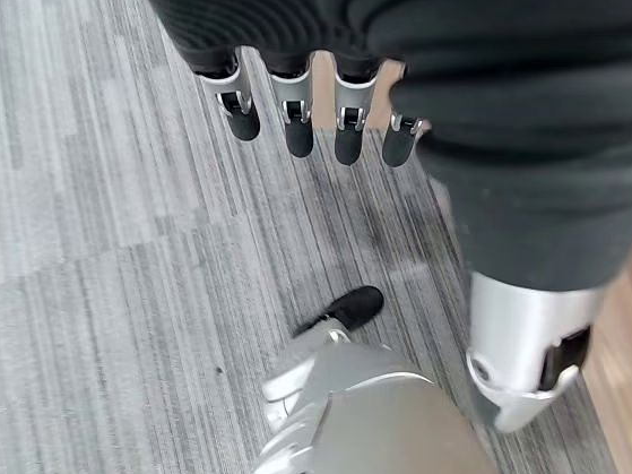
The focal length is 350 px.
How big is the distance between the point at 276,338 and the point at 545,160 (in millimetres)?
623

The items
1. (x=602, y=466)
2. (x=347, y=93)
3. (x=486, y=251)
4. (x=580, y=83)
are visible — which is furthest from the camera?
(x=602, y=466)

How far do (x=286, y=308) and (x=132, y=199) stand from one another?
360 millimetres

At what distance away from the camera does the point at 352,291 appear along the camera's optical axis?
64.8 cm

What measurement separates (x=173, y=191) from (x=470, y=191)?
2.282 ft

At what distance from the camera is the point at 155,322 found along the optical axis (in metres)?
0.642

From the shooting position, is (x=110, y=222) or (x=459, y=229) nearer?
(x=459, y=229)

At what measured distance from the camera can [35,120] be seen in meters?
0.718

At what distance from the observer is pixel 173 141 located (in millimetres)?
702

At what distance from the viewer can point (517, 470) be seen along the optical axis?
596 millimetres

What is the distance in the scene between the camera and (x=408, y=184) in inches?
26.99

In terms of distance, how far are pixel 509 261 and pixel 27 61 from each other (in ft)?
3.257

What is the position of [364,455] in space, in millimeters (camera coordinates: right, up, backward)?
(22, -97, -155)

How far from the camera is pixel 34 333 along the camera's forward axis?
637 millimetres

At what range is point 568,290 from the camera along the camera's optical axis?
0.206 ft

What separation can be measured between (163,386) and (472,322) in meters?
0.663

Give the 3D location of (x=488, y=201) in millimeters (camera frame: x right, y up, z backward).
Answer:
(30, 6, -60)

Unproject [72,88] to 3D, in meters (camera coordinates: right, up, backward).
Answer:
(-0.487, 0.297, -0.728)

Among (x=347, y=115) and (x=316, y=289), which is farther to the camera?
(x=316, y=289)

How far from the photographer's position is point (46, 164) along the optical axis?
70.0 cm

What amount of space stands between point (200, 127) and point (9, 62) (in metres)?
0.430

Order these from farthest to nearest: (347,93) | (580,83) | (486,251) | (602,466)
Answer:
1. (602,466)
2. (347,93)
3. (486,251)
4. (580,83)

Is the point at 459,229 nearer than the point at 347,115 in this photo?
Yes
